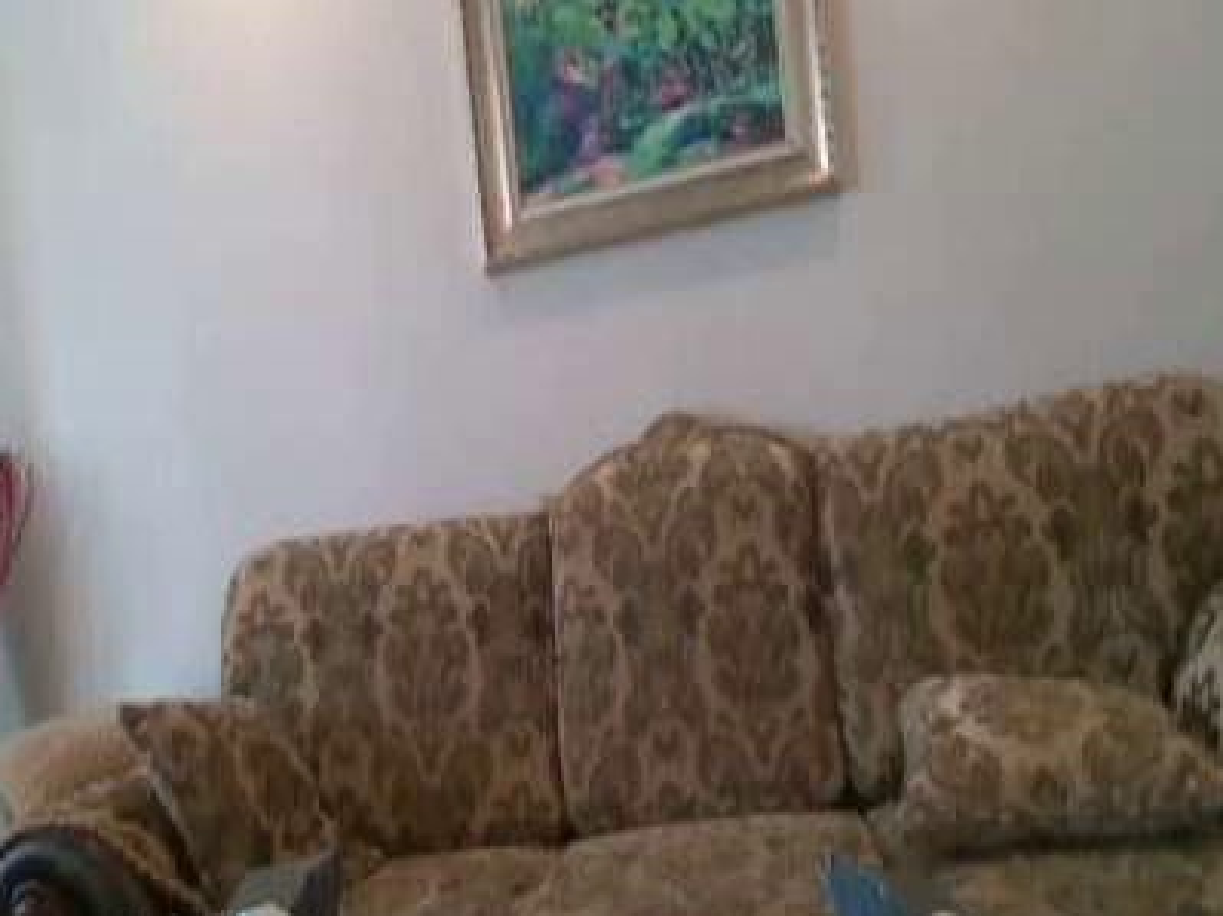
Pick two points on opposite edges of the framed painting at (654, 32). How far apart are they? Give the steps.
True span ≈ 80.0 cm
Edges: (466, 52), (829, 15)
Apparent span = √((829 - 466)² + (52 - 15)²) = 365 px
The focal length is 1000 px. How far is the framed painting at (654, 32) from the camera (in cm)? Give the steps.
Distance from the camera = focal length · true span / apparent span = 1000 · 80.0 / 365 = 219.2 cm
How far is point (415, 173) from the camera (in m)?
2.349
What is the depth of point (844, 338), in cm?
214.7
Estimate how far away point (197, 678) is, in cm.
251.7
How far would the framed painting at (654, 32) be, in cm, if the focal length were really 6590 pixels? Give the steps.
Distance from the camera = focal length · true span / apparent span = 6590 · 80.0 / 365 = 1444.4 cm
